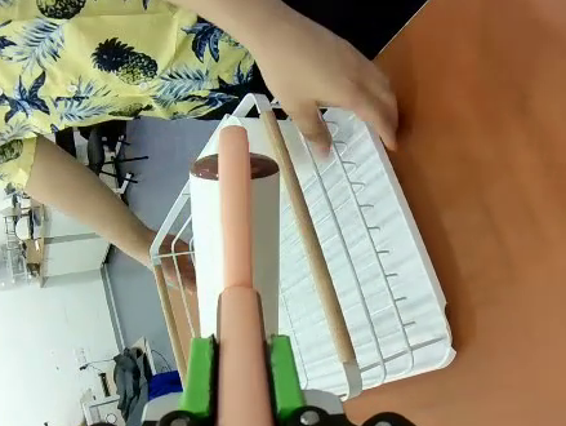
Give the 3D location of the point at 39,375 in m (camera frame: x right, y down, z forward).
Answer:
(-2.726, 1.784, 4.507)

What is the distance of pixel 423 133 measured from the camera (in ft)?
1.459

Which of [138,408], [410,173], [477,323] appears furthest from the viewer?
[138,408]

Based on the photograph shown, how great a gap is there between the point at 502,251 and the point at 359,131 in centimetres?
19.5

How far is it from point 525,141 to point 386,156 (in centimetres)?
15.4

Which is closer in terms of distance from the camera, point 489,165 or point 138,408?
point 489,165

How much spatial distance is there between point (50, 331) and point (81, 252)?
1001 mm

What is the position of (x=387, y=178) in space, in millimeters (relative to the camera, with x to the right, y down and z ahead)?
(104, -35, 459)

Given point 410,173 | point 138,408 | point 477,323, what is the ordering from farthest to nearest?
point 138,408 > point 410,173 > point 477,323

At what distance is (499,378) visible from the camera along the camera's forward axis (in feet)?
1.252

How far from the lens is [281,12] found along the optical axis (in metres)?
0.385

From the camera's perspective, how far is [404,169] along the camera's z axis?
47.2 cm

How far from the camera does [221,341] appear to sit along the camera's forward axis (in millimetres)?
144

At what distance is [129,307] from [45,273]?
1142 millimetres

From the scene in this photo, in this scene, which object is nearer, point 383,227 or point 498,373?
point 498,373

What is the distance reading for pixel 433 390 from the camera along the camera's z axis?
451mm

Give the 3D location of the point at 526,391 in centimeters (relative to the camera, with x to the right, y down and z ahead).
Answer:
(22.1, 15.3, 35.6)

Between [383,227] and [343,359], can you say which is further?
[383,227]

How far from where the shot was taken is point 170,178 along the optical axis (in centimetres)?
358.1

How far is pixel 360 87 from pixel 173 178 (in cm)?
323.9

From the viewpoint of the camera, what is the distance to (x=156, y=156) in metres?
3.790

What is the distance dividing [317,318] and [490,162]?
0.323 meters

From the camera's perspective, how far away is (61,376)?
182.59 inches
